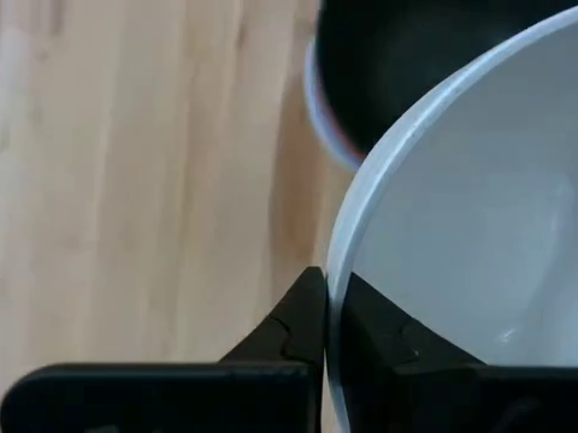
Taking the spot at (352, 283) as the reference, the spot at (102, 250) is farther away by 0.226 m.
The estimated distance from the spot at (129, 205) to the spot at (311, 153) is 0.155 m.
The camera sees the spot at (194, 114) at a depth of 0.322 m.
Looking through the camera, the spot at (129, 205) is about 0.319 m away.
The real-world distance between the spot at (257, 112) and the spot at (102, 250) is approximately 0.169 m.
